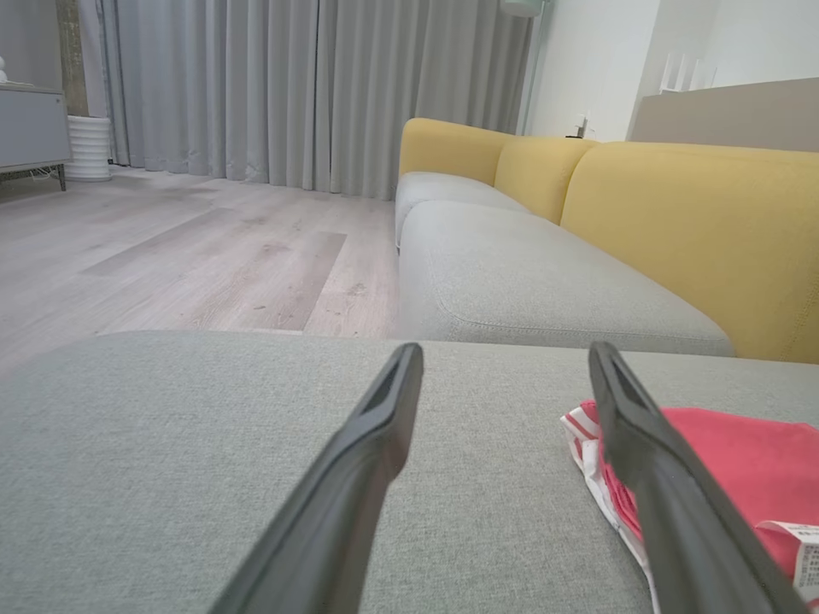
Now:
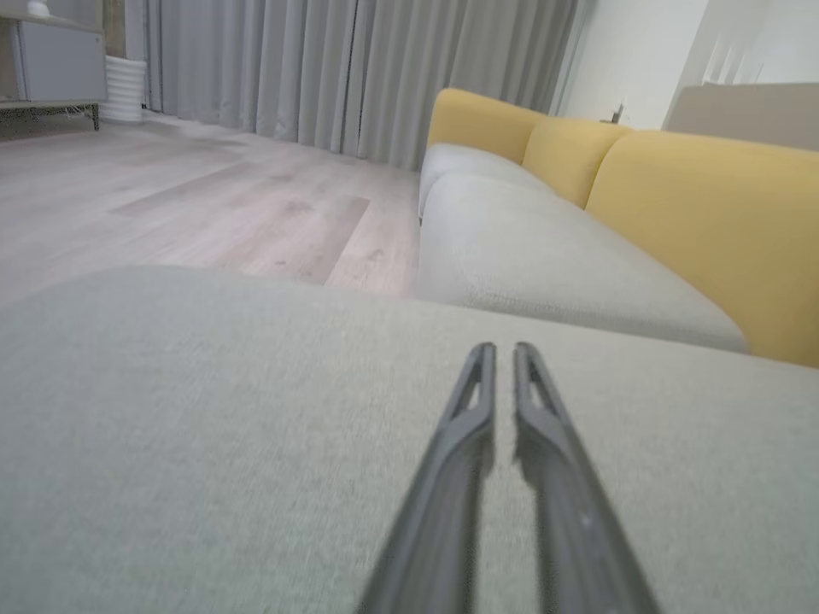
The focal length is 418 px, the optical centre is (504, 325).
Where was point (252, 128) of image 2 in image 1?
[222, 173]
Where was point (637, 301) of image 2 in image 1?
[618, 313]
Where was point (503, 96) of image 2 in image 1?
[469, 120]
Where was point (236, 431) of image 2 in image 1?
[212, 508]
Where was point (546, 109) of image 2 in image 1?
[512, 130]
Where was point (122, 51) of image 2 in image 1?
[84, 109]
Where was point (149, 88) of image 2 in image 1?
[114, 143]
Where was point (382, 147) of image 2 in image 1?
[354, 180]
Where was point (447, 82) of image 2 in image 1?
[412, 112]
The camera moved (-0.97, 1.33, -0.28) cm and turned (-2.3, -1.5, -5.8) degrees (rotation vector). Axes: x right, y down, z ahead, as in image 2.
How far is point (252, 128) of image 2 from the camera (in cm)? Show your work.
Match in image 1: (222, 173)
Lens distortion: small
Without the rotation = (222, 173) rotated by (2.3, 1.5, 5.8) degrees = (251, 129)
Shift in x = 251 − 252 = -1 px, too small to triangulate
Depth ≈ 311.2 cm
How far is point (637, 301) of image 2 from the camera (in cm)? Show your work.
Match in image 1: (618, 313)
Lens distortion: small
Without the rotation = (618, 313) rotated by (2.3, 1.5, 5.8) degrees = (631, 308)
Shift in y = 308 − 301 = 7 px, too small to triangulate
Depth ≈ 68.7 cm
